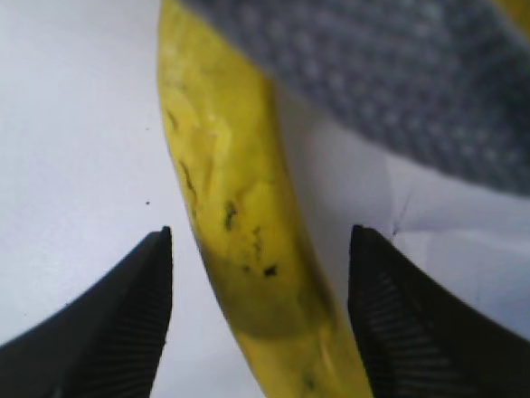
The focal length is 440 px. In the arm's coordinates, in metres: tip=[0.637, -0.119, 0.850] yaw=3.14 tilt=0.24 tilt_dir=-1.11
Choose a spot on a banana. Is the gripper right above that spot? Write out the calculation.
Banana: pixel (242, 236)
Spot straight below the gripper: (258, 257)
Offset right in the picture ≈ -0.003 m
Offset up in the picture ≈ 0.010 m
Picture right, in the arm's axes = (cos(yaw), sin(yaw)) = (cos(3.14), sin(3.14)) = (-1.000, 0.002)
Picture up, in the arm's axes = (-sin(yaw), cos(yaw)) = (-0.002, -1.000)
Move = offset right * picture right + offset up * picture up = -0.003 * (-1.000, 0.002) + 0.010 * (-0.002, -1.000) = (0.003, -0.010) m
New position = tip + move = (0.637, -0.119) + (0.003, -0.010) = (0.640, -0.129) m
Length of the move = sqrt(0.003^2 + (-0.010)^2) = 0.010 m
Lined up (within 0.02 m)? 0.010 < 0.02, so yes
